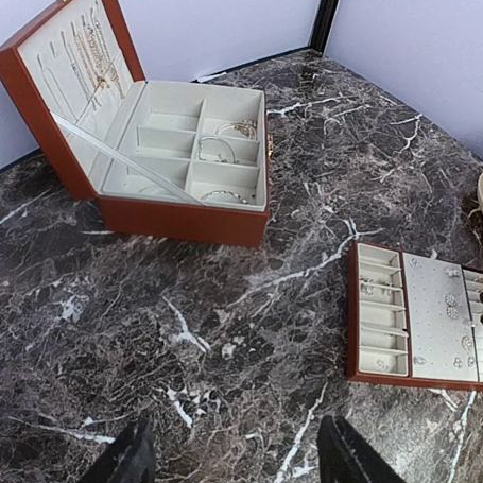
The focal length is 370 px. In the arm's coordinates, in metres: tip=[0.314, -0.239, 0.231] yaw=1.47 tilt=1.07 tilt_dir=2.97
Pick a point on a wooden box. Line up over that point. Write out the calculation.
Wooden box: pixel (175, 145)
Going straight down, the gripper lands at: (204, 465)
Error right in the image ≈ -0.050 m
Error up in the image ≈ 0.370 m
Image right, in the arm's axes = (cos(yaw), sin(yaw)) = (cos(1.47), sin(1.47)) = (0.101, 0.995)
Image up, in the arm's axes = (-sin(yaw), cos(yaw)) = (-0.995, 0.101)
Move = error right * image right + error up * image up = -0.050 * (0.101, 0.995) + 0.370 * (-0.995, 0.101) = (-0.373, -0.012) m
New position = tip + move = (0.314, -0.239) + (-0.373, -0.012) = (-0.059, -0.251) m
Distance to move = sqrt((-0.373)^2 + (-0.012)^2) = 0.373 m
Lined up before moving (within 0.02 m)? 0.373 >= 0.02, so no
